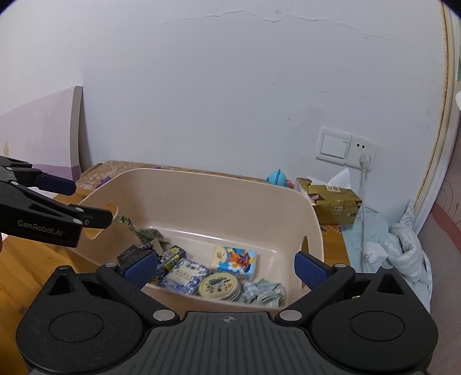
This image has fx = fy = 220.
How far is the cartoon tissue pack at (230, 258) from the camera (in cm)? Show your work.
Real size ≈ 6.6 cm
Edges: (212, 254), (255, 265)
Size in the image = √((255 - 212)² + (265 - 254)²) = 44 px
Depth = focal length × real size / size in the image = 220 × 6.6 / 44 = 33.0 cm
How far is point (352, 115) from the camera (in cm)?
45.9
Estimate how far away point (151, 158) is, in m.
0.652
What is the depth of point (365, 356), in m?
0.035
